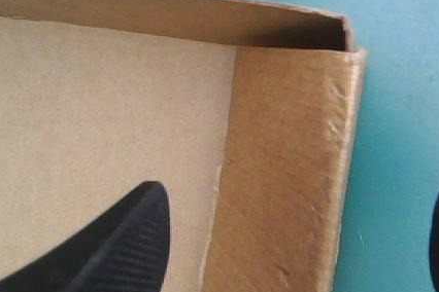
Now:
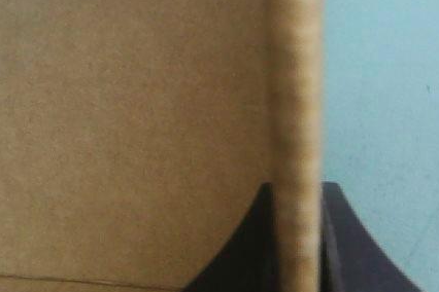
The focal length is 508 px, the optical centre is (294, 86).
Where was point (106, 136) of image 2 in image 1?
out of view
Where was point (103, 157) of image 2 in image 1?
out of view
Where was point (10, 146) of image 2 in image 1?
out of view
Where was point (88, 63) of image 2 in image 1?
out of view
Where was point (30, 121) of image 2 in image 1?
out of view
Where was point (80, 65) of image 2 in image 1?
out of view
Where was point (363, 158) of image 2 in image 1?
[429, 95]
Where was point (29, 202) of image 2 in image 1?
out of view
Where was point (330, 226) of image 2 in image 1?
on the gripper
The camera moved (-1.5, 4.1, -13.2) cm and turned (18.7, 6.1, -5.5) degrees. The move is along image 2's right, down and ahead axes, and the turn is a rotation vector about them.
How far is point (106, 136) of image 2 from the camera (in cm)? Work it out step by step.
Same point in image 1: out of view, so can't triangulate
Depth by eye ≈ 16.4 cm
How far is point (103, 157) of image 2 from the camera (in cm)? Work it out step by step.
Same point in image 1: out of view, so can't triangulate
Depth by eye ≈ 16.6 cm
